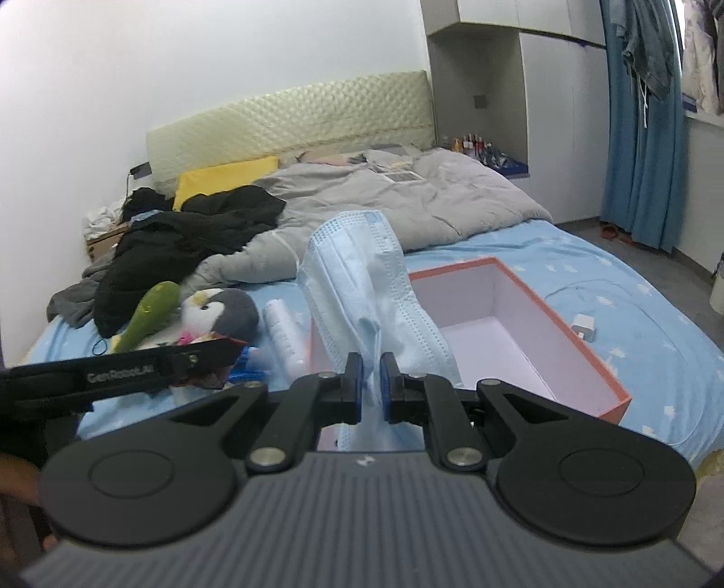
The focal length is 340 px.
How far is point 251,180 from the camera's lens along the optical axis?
1682 millimetres

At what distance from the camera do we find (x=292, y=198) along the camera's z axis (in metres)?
1.116

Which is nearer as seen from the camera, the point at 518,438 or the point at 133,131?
the point at 518,438

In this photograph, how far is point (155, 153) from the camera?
1.695m

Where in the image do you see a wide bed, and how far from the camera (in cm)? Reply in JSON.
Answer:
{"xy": [588, 267], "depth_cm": 63.5}

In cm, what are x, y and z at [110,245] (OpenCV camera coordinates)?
(-152.5, -20.2, 155.8)

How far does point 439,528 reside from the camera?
0.039 m

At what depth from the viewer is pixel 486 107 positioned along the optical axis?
6.173ft

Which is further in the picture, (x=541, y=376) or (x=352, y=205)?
(x=352, y=205)

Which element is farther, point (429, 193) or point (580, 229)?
point (580, 229)

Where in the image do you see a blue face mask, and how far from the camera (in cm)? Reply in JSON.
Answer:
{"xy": [362, 290], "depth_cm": 15.4}

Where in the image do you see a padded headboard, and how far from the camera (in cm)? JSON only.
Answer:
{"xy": [290, 118], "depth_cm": 175.8}

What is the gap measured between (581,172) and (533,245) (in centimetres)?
149.4

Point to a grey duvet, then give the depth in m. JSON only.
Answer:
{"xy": [398, 199], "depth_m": 0.976}

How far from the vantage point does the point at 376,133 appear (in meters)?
1.850

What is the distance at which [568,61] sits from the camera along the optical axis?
1369mm

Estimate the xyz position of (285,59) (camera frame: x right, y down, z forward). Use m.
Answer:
(-0.489, -1.318, 1.647)

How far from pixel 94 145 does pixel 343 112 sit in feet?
5.374

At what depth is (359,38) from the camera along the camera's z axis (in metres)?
1.639

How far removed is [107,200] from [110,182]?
12.6cm

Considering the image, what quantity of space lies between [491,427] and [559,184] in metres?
2.136
